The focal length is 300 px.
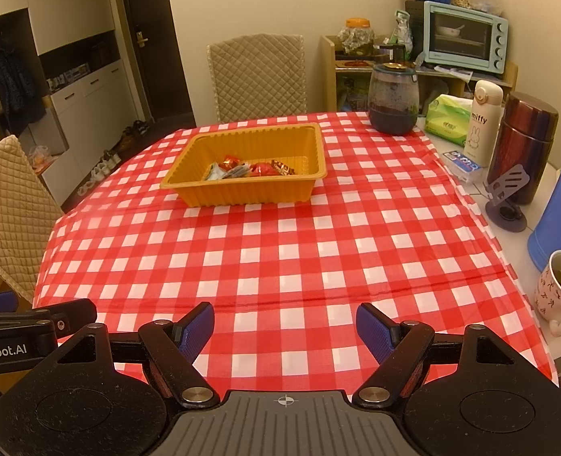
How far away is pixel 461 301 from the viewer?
0.32 meters

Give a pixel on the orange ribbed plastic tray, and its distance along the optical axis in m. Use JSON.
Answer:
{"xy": [245, 194], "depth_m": 0.494}

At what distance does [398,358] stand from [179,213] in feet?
1.64

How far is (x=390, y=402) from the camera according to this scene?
5.3cm

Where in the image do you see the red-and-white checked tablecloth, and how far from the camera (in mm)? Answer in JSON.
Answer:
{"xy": [286, 262], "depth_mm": 409}

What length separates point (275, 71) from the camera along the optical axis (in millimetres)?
1230

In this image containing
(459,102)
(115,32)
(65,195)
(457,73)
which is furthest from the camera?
(115,32)

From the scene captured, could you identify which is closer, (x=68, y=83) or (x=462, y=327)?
(x=462, y=327)

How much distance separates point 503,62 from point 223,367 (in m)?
1.61

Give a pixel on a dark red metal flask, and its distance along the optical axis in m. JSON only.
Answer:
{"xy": [521, 145], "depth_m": 0.392}

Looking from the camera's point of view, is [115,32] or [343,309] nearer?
[343,309]

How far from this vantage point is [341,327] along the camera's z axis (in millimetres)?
326

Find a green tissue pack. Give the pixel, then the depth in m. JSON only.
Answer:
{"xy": [447, 117], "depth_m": 0.623}

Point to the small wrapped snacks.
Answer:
[266, 169]

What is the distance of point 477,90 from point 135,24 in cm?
342.2

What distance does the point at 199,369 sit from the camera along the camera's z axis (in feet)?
0.99

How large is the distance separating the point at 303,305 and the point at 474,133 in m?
0.51

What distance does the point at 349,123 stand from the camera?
73.7cm

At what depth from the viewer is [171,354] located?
7.0cm

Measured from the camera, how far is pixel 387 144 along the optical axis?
2.085 feet

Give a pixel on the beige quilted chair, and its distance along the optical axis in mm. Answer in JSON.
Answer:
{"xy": [257, 77], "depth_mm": 1245}

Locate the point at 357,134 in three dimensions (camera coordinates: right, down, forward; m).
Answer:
(0.184, -0.226, 0.681)

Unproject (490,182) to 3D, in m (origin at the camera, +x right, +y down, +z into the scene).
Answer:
(0.422, -0.095, 0.495)
